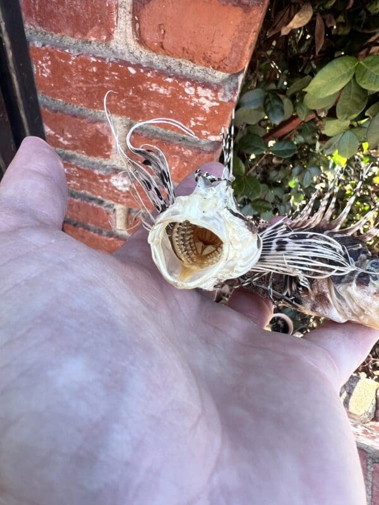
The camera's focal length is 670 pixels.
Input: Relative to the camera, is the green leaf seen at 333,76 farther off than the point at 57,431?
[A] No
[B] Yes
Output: B
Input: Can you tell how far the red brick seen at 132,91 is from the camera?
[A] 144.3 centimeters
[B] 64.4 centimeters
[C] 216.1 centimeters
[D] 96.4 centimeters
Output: B
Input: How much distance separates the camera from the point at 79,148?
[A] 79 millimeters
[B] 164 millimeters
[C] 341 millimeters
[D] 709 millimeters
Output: D
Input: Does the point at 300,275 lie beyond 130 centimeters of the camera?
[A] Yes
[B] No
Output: B
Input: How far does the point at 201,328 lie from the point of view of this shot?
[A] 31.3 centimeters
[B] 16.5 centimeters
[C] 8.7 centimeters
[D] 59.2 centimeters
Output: D
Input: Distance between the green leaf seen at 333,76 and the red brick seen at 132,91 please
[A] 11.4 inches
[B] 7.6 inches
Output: B
